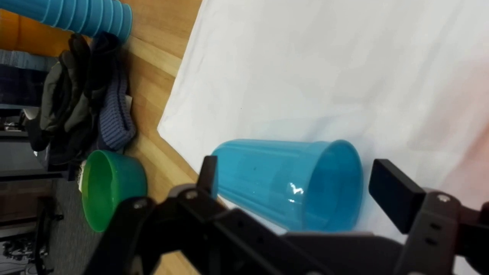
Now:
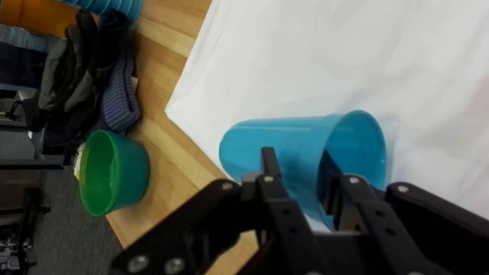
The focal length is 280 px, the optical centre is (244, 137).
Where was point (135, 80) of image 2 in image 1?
[129, 98]
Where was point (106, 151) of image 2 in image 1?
[105, 168]
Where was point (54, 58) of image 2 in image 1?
[52, 82]
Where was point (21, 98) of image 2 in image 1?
[26, 115]
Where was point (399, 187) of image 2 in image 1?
on the gripper
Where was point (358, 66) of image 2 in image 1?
[327, 88]
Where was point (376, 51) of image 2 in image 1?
[343, 74]
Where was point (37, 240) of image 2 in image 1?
[52, 247]
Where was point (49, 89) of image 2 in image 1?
[49, 111]
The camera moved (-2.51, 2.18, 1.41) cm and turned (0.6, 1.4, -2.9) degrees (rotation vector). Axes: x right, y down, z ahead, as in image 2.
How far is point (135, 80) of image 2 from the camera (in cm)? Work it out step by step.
Match in image 1: (129, 98)
Lens distortion: small
Without the rotation = (129, 98) rotated by (-0.6, -1.4, 2.9) degrees = (123, 95)
Disparity in y = 95 - 80 = 15 px
Pixels from centre = 95 - 137 = -42 px
Depth = (focal length × move down - pixels from centre × move ahead) / disparity = (280 × 2.18 - (-42) × 1.41) / 15 = (610.4 - (-59.22)) / 15 = 669.62 / 15 = 44.6 cm
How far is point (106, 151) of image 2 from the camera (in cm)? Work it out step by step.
Match in image 1: (105, 168)
Lens distortion: small
Without the rotation = (105, 168) rotated by (-0.6, -1.4, 2.9) degrees = (95, 164)
Disparity in y = 164 - 151 = 13 px
Pixels from centre = 164 - 137 = 27 px
Depth = (focal length × move down - pixels from centre × move ahead) / disparity = (280 × 2.18 - 27 × 1.41) / 13 = (610.4 - 38.07) / 13 = 572.33 / 13 = 44.0 cm
